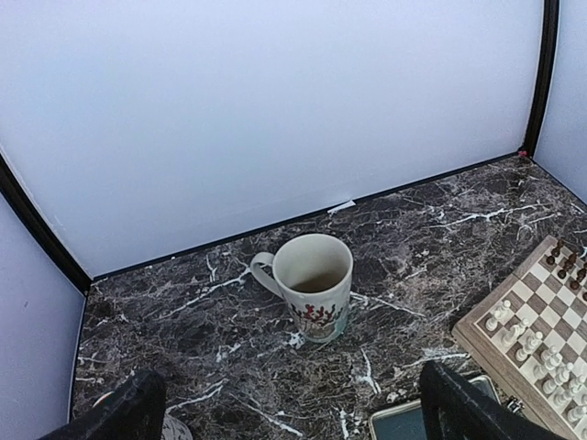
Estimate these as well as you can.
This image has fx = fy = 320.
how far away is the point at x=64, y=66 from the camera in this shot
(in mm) approx. 362mm
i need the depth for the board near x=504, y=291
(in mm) approx. 386mm
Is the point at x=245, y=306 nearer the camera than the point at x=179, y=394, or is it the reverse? the point at x=179, y=394
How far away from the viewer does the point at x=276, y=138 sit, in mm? approx. 539mm
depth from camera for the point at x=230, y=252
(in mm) approx. 593mm
